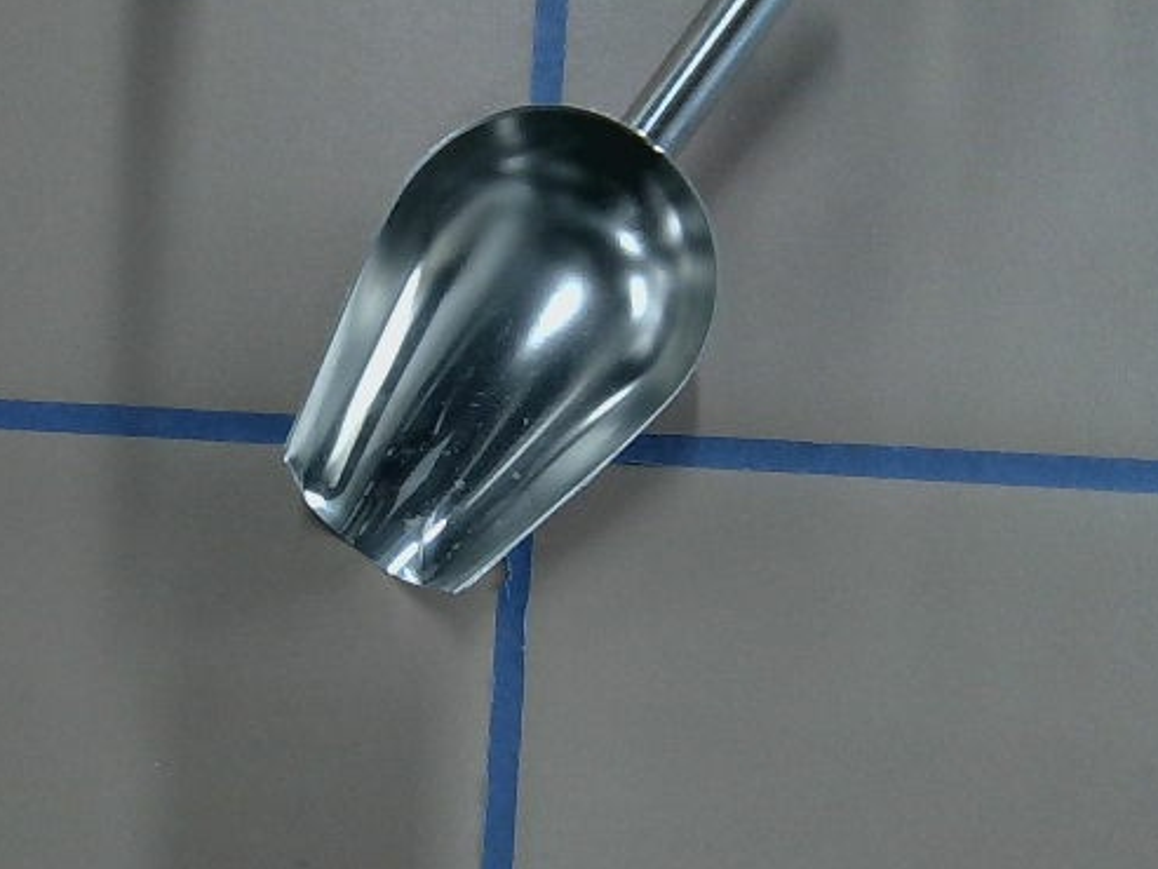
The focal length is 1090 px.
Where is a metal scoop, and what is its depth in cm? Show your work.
Position in the image: (510, 386)
Edges: (424, 160), (714, 288)
Span in pixels = √((714 - 424)² + (288 - 160)²) = 317 px
Real span ≈ 8.9 cm
Depth = focal length · real span / span in pixels = 1090 · 8.9 / 317 = 30.6 cm
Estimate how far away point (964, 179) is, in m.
0.331
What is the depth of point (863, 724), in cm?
33.1
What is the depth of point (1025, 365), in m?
0.328
